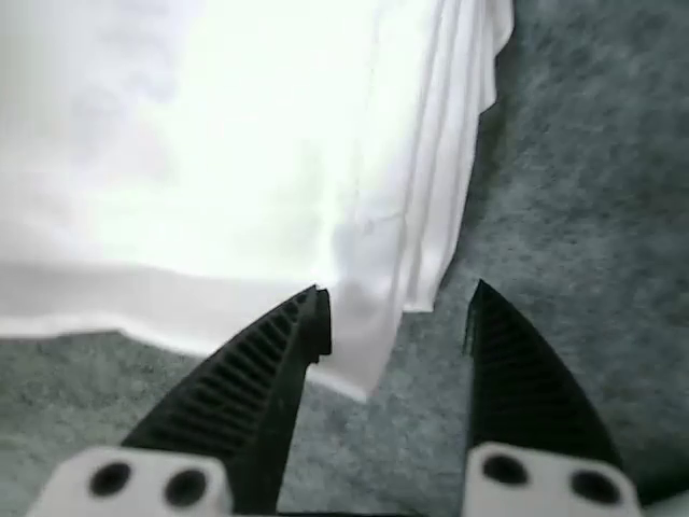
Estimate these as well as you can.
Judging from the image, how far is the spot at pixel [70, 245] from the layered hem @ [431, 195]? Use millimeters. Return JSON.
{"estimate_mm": 117}
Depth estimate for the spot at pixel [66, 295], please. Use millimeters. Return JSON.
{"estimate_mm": 174}
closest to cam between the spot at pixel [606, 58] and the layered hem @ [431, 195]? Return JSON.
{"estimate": "spot at pixel [606, 58]"}
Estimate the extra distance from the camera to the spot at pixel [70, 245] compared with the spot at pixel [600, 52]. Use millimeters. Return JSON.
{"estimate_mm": 47}
